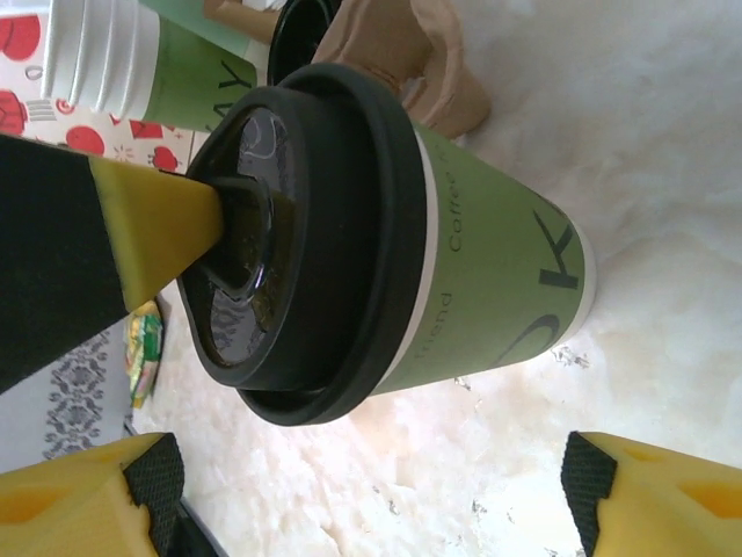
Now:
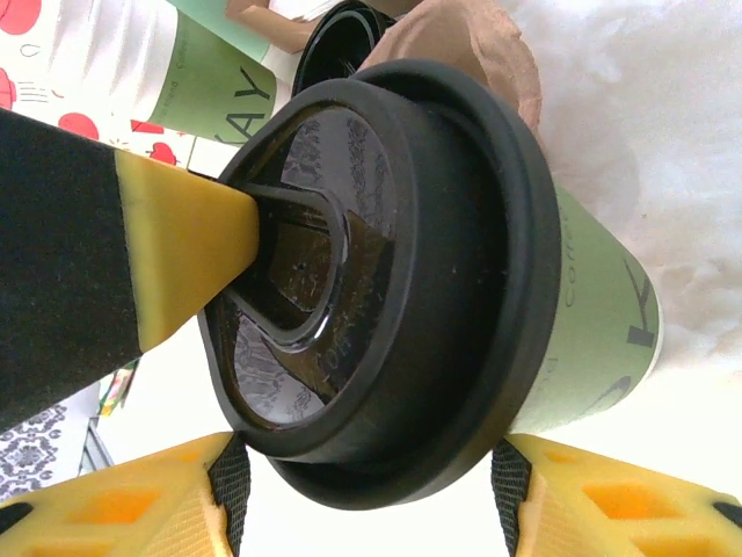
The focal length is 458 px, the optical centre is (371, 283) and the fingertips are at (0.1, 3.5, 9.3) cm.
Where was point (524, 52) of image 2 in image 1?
[449, 10]
